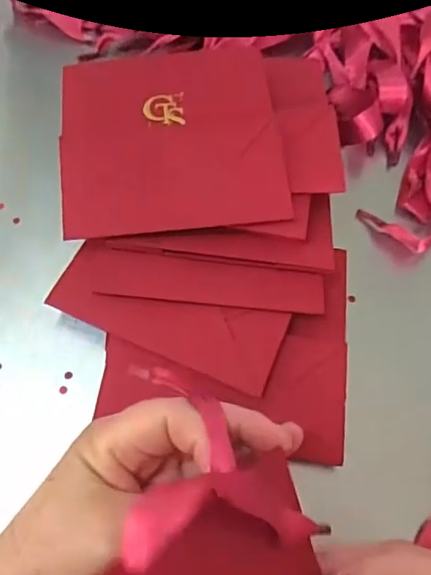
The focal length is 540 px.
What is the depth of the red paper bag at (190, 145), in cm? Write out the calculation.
Endpoints: (59, 144), (283, 145)
Physical size ≈ 14.8 cm
Size in pixels = √((283 - 59)² + (145 - 144)²) = 224 px
Depth = focal length · physical size / size in pixels = 540 · 14.8 / 224 = 35.7 cm
